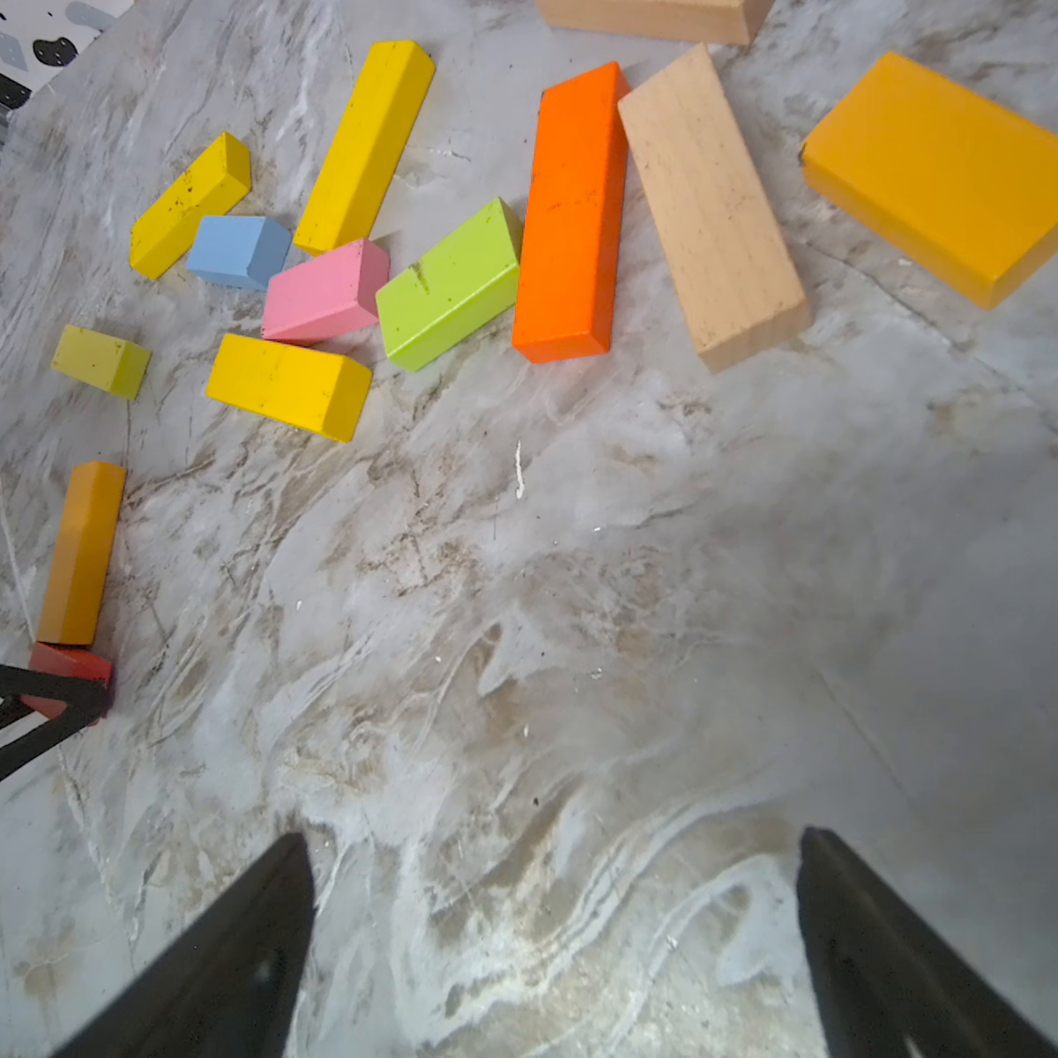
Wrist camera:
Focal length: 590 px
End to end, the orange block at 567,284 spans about 9.0 cm.
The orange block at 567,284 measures 3.1 cm across.
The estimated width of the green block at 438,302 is 3.3 cm.
